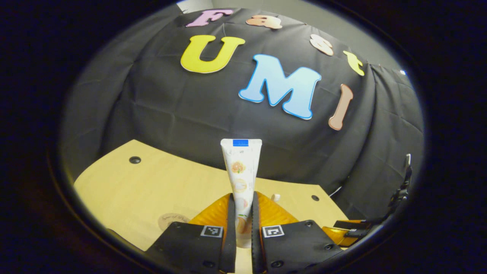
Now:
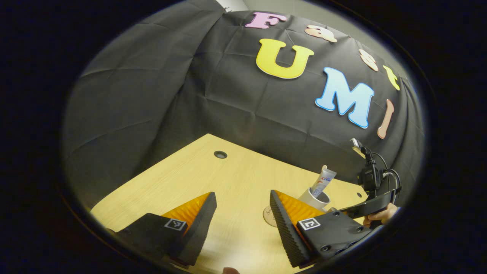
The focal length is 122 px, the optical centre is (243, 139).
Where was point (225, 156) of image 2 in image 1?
[139, 161]
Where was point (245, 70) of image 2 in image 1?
[170, 71]
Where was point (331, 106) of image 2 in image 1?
[260, 96]
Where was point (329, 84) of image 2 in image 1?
[257, 72]
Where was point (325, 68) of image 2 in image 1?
[256, 55]
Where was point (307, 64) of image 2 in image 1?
[234, 54]
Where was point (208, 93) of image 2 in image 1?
[137, 99]
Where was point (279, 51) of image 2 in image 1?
[206, 46]
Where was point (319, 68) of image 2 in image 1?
[249, 56]
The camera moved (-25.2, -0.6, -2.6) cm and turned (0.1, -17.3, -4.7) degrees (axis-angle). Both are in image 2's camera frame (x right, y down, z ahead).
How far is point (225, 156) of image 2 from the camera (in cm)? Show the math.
Same point in image 1: (139, 161)
Lens distortion: too large to triangulate
Depth by eye ≈ 53.4 cm
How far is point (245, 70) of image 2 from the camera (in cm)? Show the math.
Same point in image 1: (170, 71)
Lens distortion: too large to triangulate
Depth by eye ≈ 66.3 cm
